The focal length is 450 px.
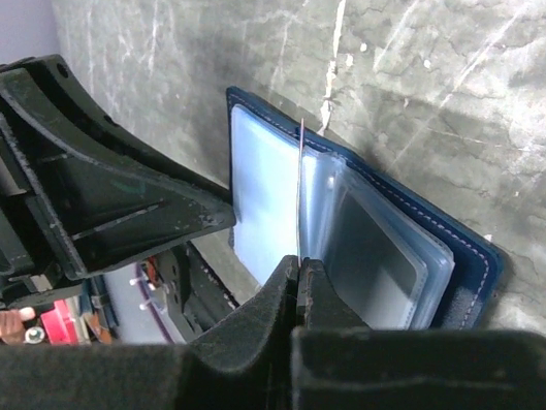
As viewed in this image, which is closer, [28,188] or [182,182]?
[28,188]

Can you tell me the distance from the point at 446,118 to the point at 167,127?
0.251 metres

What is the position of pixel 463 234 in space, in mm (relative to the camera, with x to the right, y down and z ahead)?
(61, 9, 136)

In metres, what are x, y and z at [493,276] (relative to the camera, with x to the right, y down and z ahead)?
(0.068, 0.022, 0.130)

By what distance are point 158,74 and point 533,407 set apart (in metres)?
0.338

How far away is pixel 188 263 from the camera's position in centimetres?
38.4

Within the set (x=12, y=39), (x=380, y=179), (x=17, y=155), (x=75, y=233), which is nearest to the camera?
(x=380, y=179)

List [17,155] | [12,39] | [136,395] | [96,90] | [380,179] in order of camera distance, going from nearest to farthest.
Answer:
[136,395], [380,179], [17,155], [96,90], [12,39]

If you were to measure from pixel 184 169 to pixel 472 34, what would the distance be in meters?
0.166

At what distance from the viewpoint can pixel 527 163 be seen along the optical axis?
11.7 cm

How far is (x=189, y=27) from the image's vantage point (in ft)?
0.884

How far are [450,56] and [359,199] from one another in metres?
0.061

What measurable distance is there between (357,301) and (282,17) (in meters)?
0.124

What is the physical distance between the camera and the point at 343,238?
7.10 inches

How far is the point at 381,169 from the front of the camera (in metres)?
0.166

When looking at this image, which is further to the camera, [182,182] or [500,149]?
[182,182]

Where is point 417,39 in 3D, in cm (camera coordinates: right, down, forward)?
(4.6, -5.2, 13.7)

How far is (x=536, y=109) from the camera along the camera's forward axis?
0.111 metres

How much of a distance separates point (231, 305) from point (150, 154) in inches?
5.42

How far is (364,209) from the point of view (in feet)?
0.544

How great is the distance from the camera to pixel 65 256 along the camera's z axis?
23.2cm

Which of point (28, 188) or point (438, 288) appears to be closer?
point (438, 288)

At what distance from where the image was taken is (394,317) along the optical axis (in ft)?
0.519
